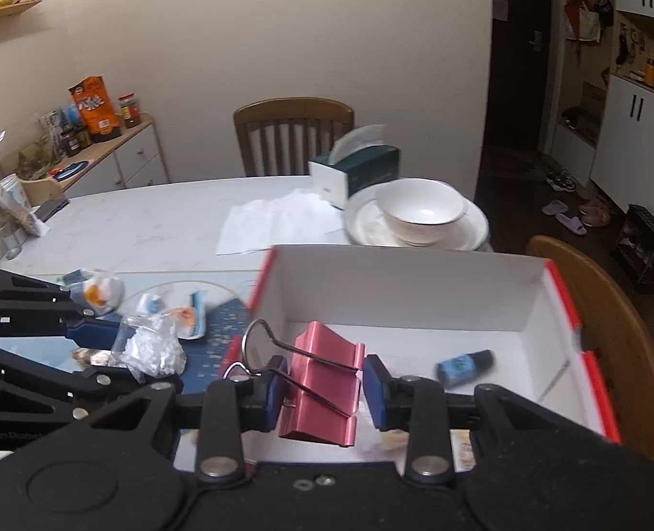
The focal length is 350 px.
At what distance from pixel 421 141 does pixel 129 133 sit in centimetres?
109.7

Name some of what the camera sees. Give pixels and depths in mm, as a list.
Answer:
- pink binder clip (322, 386): 141 mm
- small blue-labelled bottle (464, 362): 318 mm

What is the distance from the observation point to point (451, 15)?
95.3 centimetres

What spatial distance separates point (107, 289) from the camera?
43.3 centimetres

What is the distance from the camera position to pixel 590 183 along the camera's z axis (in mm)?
2033

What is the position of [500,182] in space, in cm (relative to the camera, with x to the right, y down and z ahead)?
(122.0, -59.7, 227.1)

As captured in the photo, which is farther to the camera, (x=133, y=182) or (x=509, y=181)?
(x=509, y=181)

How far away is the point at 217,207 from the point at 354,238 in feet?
1.02

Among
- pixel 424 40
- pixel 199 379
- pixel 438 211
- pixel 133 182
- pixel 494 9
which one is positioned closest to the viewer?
pixel 199 379

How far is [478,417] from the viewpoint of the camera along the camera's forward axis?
0.263 ft

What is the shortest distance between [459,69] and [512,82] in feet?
5.99

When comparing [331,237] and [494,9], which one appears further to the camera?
[494,9]

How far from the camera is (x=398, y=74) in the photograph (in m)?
1.12

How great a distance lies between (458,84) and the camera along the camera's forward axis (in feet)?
3.66

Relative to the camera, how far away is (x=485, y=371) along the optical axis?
322 millimetres

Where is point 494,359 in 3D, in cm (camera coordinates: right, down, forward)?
(16.9, 9.3, 32.4)

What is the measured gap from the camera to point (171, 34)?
1.03 meters

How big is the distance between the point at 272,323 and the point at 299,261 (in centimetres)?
6.6
